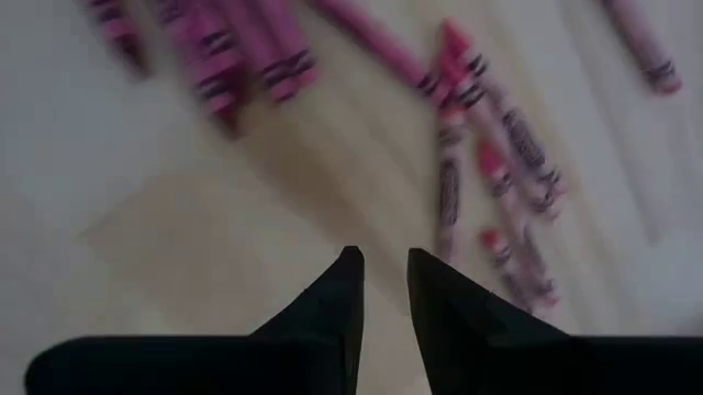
Which one is farther, camera-wise: the surface at x=409, y=103 or the surface at x=648, y=258?
The surface at x=648, y=258 is farther.
Which one is farther, camera-wise: the surface at x=125, y=75 or the surface at x=469, y=121?
The surface at x=469, y=121 is farther.
Work out how far the surface at x=359, y=137 is from the camera's viewpoint. Round it.
Roughly 15 centimetres from the viewpoint.
please estimate depth for the surface at x=331, y=100
Round it.
14 centimetres.
What depth would a depth sensor at the camera report for the surface at x=99, y=315? Round it.
Estimated at 15 centimetres.
Give the 3D distance separating the surface at x=125, y=75 and the surface at x=331, y=100. Round it.
Around 7 centimetres, point to point.
